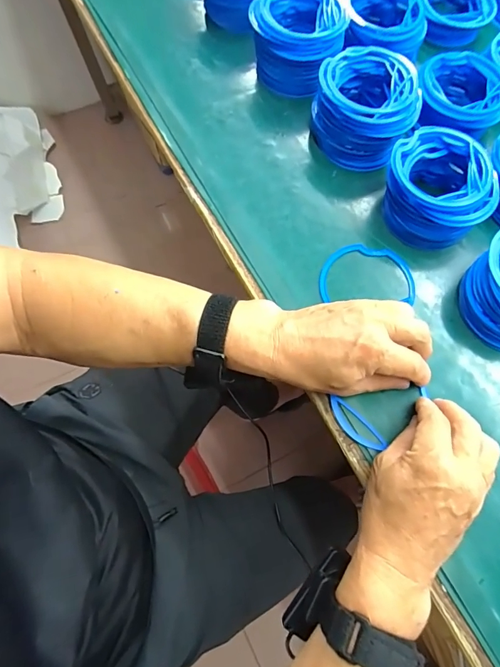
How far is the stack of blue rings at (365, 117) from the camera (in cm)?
42.7
